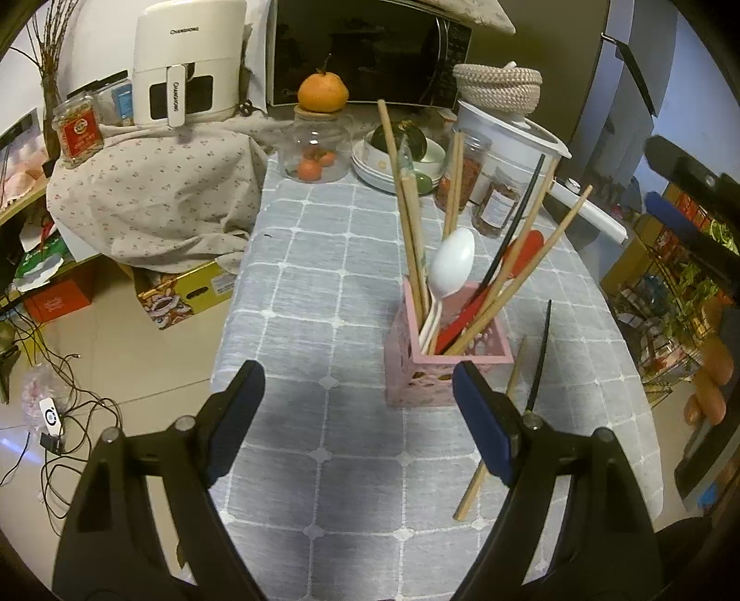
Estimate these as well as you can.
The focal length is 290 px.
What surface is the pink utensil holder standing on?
It is standing on a table covered with a grey checked tablecloth.
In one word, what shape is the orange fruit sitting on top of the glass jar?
Round
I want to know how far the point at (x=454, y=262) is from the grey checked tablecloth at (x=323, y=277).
180 mm.
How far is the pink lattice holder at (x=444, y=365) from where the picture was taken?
170 mm.
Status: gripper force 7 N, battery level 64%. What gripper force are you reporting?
My gripper force is 7 N.
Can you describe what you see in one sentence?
I see a table with a pink holder full of chopsticks and spoons, with jars, dishes and a microwave behind it and my black gripper fingers in front.
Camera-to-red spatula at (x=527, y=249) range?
193 mm.
